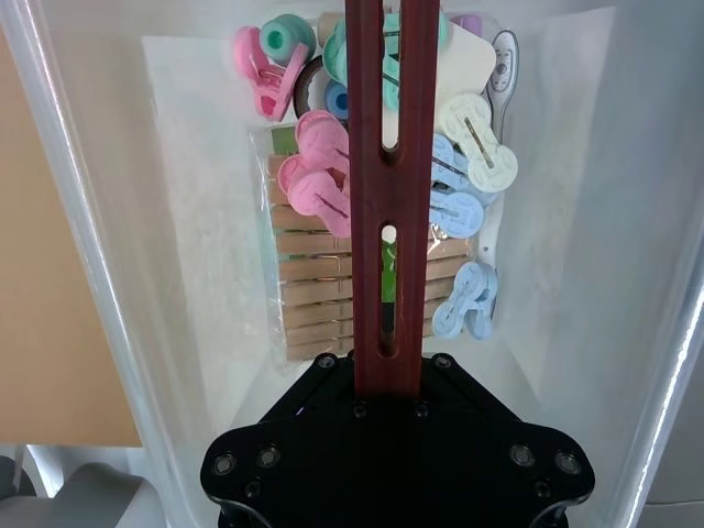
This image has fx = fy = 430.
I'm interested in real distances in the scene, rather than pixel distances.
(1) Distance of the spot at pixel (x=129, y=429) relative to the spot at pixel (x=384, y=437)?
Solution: 45.5 centimetres
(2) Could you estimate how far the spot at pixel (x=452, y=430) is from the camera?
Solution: 11.7 centimetres
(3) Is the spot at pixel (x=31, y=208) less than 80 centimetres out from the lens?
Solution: Yes
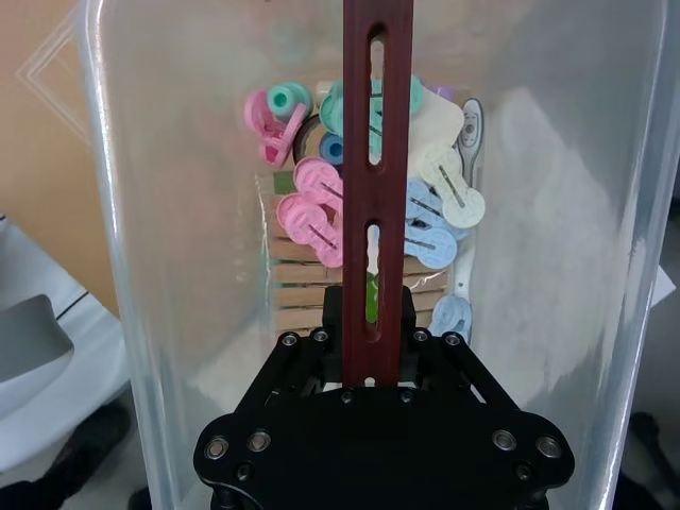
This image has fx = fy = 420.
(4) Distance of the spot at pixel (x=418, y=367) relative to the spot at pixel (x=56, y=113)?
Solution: 50.8 centimetres
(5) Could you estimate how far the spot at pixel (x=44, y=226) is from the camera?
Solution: 49.2 centimetres
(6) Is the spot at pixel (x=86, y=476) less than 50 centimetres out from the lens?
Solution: No
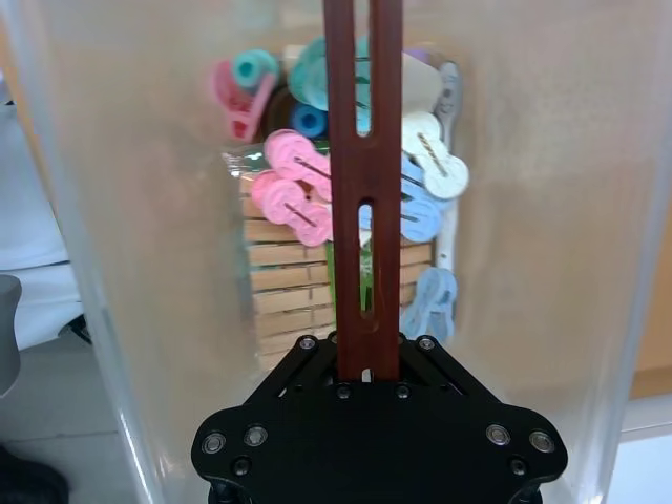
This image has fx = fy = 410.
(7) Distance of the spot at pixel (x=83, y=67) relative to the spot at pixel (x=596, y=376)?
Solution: 46.3 centimetres
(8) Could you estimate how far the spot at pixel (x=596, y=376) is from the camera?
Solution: 36.2 centimetres
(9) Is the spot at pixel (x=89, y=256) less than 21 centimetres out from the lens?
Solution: No
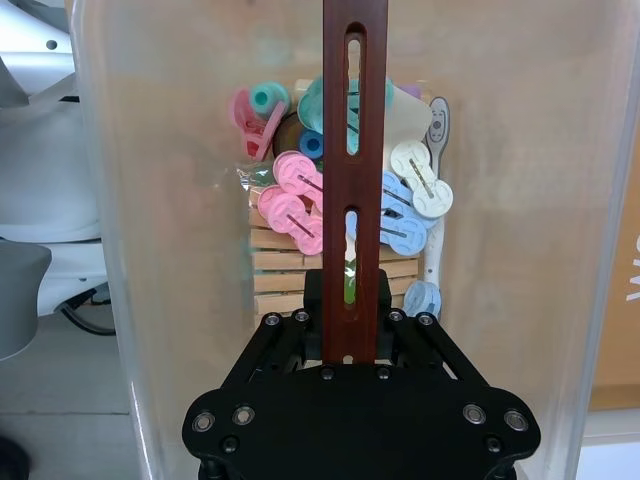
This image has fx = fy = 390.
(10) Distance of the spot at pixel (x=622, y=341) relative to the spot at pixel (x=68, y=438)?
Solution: 112.6 centimetres
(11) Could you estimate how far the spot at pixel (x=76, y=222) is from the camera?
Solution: 45.5 centimetres
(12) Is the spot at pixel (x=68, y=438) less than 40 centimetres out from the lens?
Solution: No
